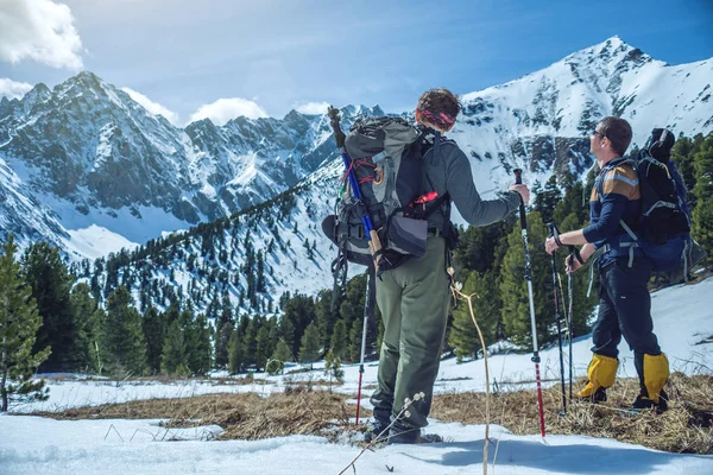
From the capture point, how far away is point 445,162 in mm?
3238

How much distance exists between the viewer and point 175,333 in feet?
153

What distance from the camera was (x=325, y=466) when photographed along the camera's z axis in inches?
81.3

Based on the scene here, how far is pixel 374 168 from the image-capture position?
331cm

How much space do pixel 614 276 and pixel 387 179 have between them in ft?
6.61

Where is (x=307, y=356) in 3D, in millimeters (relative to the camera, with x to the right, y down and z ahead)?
(-6322, 15310, 59281)

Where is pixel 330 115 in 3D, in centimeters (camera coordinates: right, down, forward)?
(-24, -113, 428)

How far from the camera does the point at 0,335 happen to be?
24.3ft

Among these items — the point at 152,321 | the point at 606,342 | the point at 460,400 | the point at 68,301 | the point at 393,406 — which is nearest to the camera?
the point at 393,406

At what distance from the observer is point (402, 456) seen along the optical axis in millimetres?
2314

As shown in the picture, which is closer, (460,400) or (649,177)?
(649,177)

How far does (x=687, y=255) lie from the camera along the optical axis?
354 cm

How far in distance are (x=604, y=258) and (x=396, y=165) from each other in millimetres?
1985

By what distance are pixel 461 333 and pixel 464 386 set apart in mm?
31356

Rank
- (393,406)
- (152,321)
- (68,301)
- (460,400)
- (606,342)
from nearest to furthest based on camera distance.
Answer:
(393,406) < (606,342) < (460,400) < (68,301) < (152,321)

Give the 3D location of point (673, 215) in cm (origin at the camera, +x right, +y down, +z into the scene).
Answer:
(235, -16, 343)

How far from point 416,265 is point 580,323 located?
110 feet

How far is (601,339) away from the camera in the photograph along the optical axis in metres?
4.07

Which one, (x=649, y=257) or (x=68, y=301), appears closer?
(x=649, y=257)

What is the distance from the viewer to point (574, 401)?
3.66 m

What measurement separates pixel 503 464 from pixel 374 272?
185 centimetres

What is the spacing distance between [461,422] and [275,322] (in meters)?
76.1

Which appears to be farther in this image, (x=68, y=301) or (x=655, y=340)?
(x=68, y=301)
